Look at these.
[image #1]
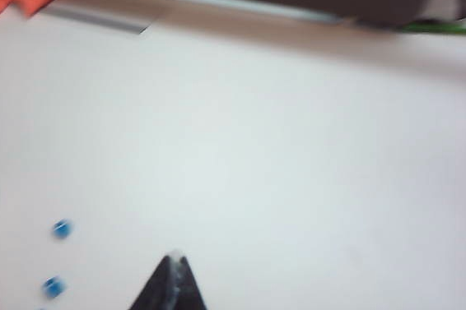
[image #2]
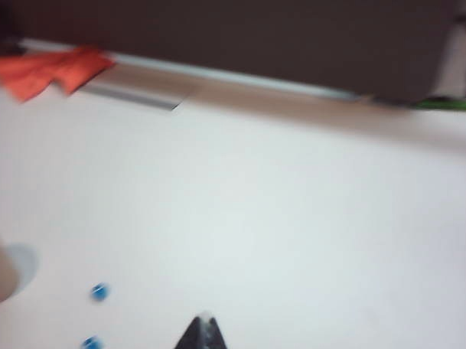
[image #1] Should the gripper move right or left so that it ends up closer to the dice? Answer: left
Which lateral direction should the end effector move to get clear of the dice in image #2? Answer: right
